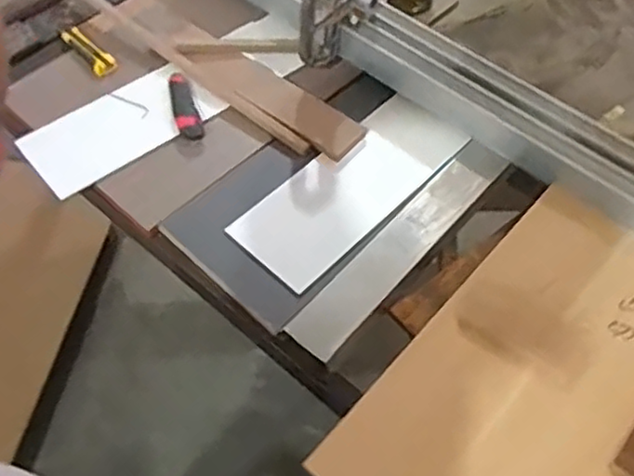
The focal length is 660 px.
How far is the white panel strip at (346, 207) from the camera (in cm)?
100.2
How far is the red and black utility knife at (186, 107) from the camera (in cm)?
108.4
